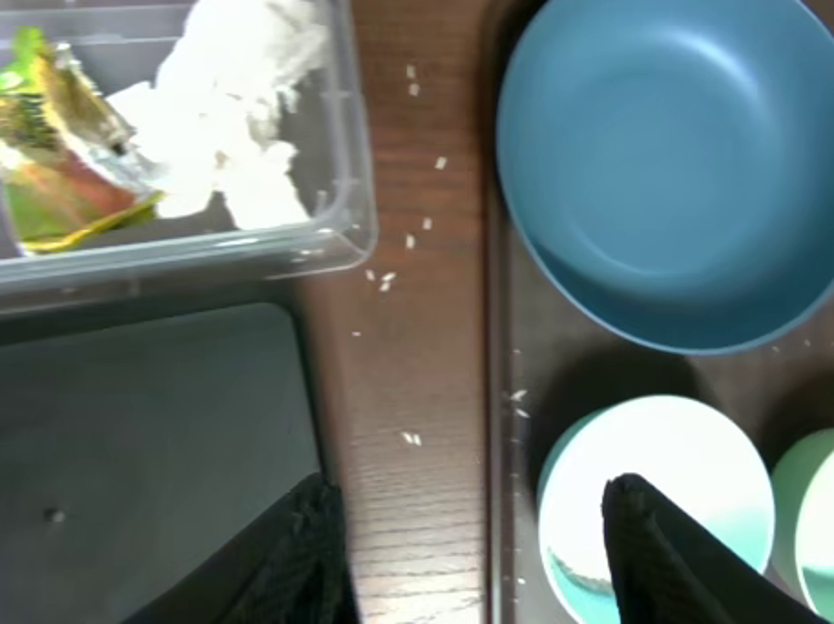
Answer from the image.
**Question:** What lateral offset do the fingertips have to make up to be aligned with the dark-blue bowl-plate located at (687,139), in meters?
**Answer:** 0.124 m right

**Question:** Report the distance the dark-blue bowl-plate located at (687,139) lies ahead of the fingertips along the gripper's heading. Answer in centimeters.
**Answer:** 27.3 cm

